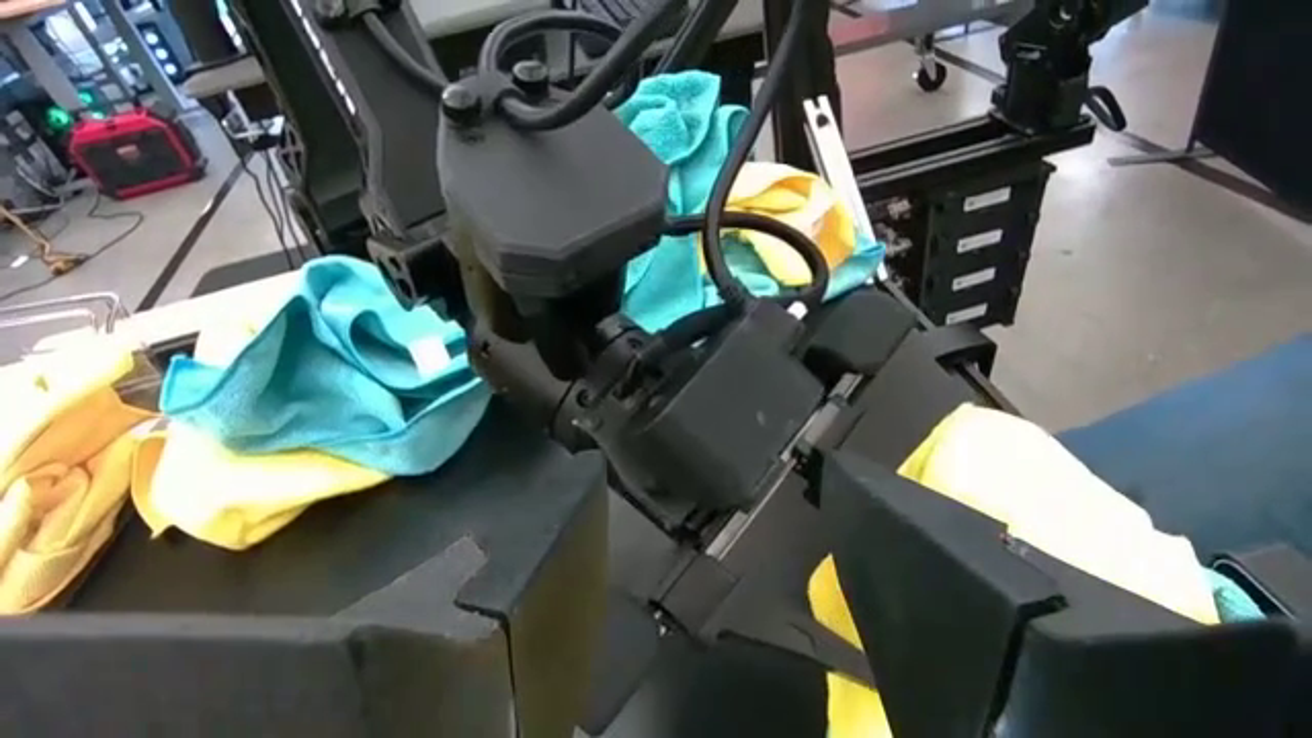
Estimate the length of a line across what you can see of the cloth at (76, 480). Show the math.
Actual span ~ 14.2 cm
Opposite edges: (76, 345), (76, 577)
Span in the image = 577 - 345 = 232 px
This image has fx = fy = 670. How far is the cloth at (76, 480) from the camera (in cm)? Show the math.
Depth = focal length * actual span / span in the image = 670 * 14.2 / 232 = 41.0 cm
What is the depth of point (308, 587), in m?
0.372
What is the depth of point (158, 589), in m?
0.389
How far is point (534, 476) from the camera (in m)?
0.406
